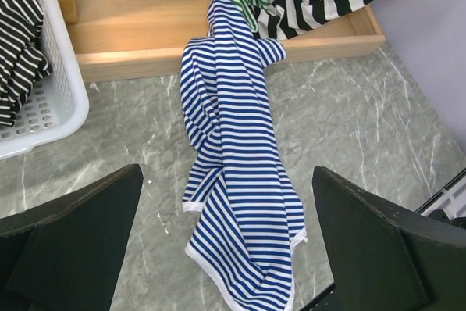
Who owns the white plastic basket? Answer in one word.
Unknown
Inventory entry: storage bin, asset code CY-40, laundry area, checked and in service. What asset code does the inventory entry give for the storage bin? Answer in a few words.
Asset code CY-40
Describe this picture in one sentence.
Two dark gripper fingers are open over a grey, marble-look surface where a blue and white striped cloth lies partly over the edge of a wooden box or drawer, with a white plastic basket at the left.
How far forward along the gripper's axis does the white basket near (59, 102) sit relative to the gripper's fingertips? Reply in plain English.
The along-axis distance from the fingertips to the white basket near (59, 102) works out to 20.0 cm.
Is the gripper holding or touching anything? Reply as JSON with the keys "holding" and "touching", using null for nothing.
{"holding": null, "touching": null}
